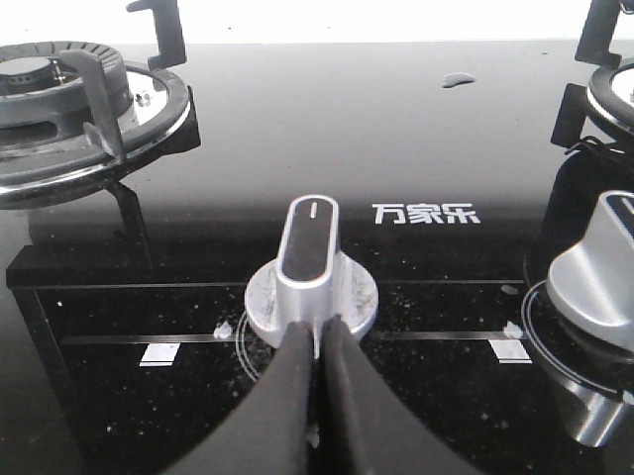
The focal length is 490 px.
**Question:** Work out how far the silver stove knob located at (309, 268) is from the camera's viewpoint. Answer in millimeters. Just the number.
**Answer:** 130

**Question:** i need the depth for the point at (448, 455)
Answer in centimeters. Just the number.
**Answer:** 5.6

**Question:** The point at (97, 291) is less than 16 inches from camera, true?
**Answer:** Yep

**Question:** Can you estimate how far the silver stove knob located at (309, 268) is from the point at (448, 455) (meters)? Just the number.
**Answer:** 0.077

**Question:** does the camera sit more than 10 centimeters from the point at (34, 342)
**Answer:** Yep

